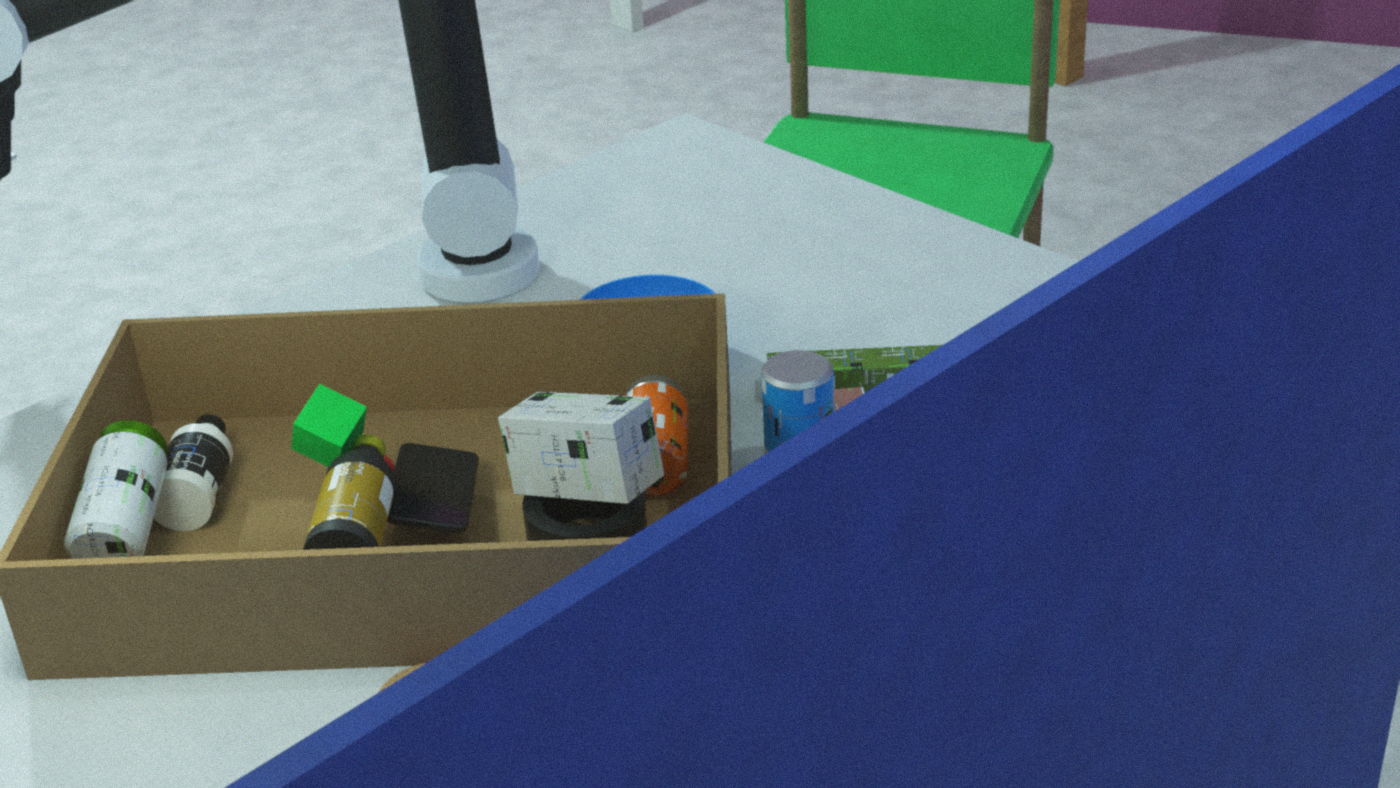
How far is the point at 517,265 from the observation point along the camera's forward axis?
2067 mm

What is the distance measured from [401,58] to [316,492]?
2.851 meters

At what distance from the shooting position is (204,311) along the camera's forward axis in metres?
3.447

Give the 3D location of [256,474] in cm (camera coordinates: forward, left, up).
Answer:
(179.8, 43.3, -7.9)

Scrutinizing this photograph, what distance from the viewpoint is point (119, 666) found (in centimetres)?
155.3

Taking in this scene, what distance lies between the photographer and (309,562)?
1.492 metres

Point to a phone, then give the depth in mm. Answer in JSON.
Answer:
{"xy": [433, 488], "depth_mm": 1687}

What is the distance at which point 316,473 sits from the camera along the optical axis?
1.794m

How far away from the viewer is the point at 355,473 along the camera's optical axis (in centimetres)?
158.7

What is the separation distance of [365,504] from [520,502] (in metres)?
0.211

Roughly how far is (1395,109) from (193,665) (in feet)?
3.554

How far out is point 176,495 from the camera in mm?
1703

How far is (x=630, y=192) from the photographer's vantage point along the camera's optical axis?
2282mm

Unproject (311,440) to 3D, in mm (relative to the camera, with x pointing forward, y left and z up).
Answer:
(1638, 345, -41)

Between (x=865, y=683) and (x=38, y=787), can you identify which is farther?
(x=38, y=787)

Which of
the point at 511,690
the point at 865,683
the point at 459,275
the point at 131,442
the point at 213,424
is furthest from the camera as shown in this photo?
the point at 459,275

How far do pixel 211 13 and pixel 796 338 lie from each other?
325.8cm

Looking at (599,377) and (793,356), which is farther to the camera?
(599,377)
